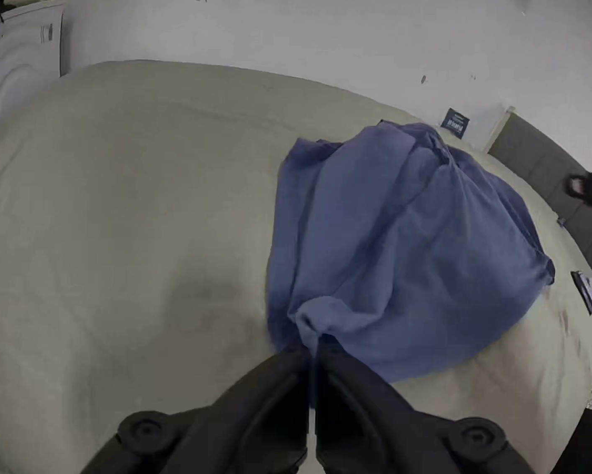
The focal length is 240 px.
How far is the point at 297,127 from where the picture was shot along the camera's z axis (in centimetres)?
34.6

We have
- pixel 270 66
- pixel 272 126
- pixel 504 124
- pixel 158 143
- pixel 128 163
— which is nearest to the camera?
pixel 128 163

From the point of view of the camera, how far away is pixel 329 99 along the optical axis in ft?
1.930

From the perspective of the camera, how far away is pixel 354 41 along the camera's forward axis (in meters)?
0.701

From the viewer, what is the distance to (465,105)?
893mm

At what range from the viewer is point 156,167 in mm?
207

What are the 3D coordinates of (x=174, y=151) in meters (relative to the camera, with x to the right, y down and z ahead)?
(-0.136, -0.094, 0.230)

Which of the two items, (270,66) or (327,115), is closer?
(327,115)

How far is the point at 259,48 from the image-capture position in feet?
2.314

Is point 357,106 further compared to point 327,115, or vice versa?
point 357,106

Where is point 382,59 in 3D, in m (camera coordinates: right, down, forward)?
(0.345, -0.742, 0.757)

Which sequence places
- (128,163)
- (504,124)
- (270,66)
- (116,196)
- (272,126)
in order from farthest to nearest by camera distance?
(504,124) > (270,66) > (272,126) > (128,163) > (116,196)

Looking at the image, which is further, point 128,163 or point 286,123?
point 286,123

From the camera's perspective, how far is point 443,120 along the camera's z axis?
3.178ft

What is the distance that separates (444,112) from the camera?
36.88 inches

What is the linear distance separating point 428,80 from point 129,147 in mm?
1173

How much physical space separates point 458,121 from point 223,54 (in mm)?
1178

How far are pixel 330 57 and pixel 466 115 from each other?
0.802 meters

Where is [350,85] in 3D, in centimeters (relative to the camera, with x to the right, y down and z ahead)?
(21.6, -63.5, 84.2)

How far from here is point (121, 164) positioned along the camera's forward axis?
0.650 ft

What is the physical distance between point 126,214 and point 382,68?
41.41 inches

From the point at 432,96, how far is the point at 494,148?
0.500 m

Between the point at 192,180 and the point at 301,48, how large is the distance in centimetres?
84.6
